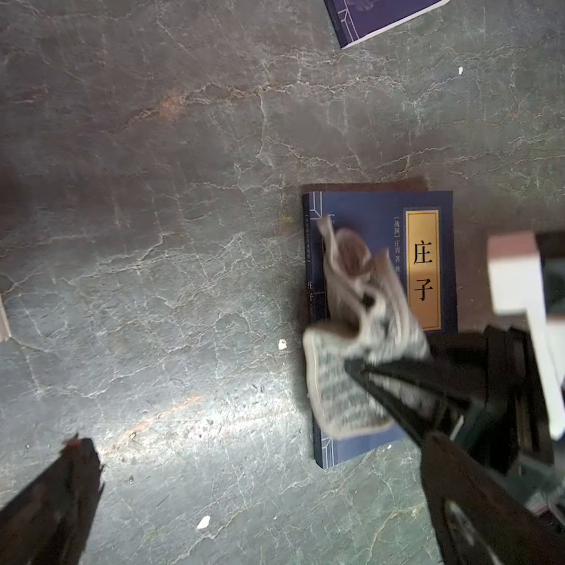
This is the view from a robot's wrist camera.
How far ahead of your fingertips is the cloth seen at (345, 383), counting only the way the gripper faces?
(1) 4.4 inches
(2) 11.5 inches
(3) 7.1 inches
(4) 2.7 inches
1

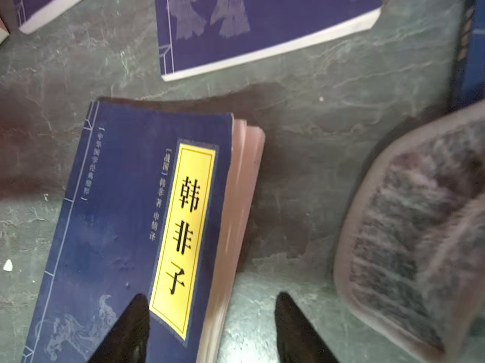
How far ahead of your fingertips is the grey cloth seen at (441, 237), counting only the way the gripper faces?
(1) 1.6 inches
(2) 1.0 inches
2

